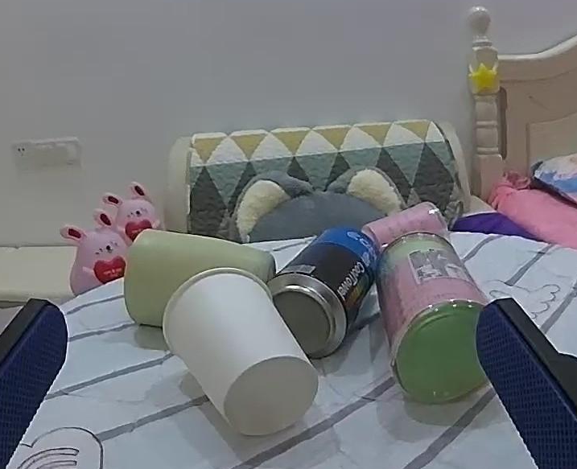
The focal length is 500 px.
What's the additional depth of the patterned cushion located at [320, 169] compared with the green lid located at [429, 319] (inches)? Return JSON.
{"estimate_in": 36.5}

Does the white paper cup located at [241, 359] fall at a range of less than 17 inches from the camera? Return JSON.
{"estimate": true}

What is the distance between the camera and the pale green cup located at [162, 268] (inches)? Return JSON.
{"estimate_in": 14.4}

